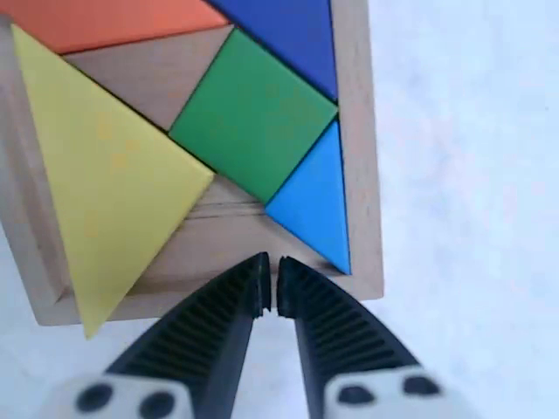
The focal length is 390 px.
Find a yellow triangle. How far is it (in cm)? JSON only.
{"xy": [125, 185], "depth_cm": 11.8}
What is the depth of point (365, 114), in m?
0.113
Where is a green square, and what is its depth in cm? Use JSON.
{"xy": [251, 121], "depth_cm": 11.3}
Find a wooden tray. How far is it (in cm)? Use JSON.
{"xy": [228, 227], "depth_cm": 13.0}
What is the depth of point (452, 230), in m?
0.128
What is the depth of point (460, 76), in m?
0.113
